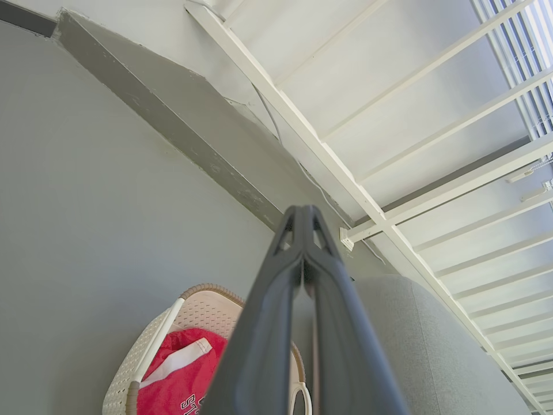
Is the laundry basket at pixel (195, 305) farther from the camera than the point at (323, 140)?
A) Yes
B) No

B) No

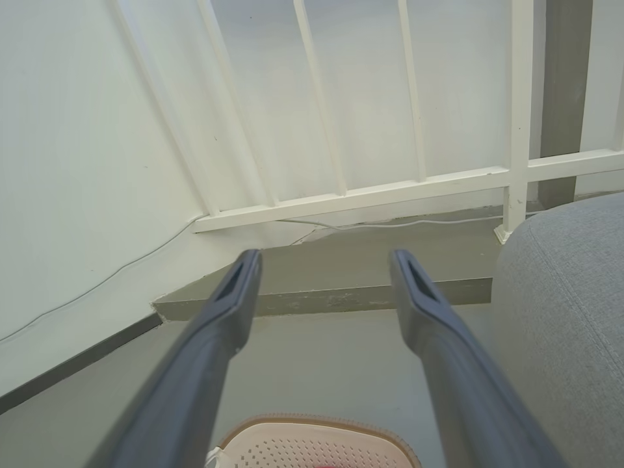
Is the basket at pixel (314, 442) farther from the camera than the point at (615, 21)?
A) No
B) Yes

A) No

